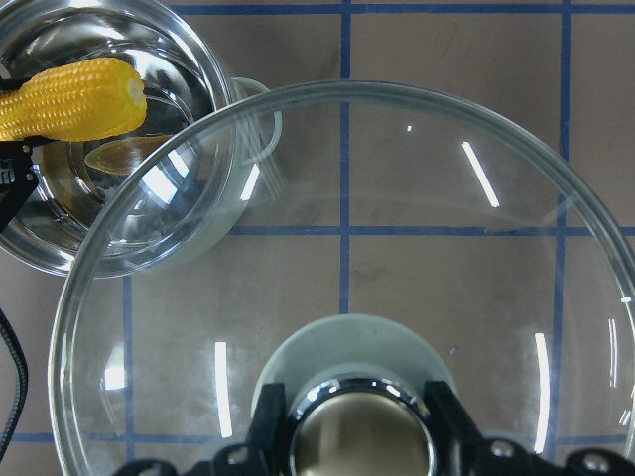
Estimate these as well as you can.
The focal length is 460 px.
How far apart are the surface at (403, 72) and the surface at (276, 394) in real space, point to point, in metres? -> 0.426
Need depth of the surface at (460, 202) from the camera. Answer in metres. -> 0.492
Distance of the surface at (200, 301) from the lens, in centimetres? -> 45.0
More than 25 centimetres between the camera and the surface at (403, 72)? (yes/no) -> Yes
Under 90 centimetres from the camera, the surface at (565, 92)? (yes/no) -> Yes
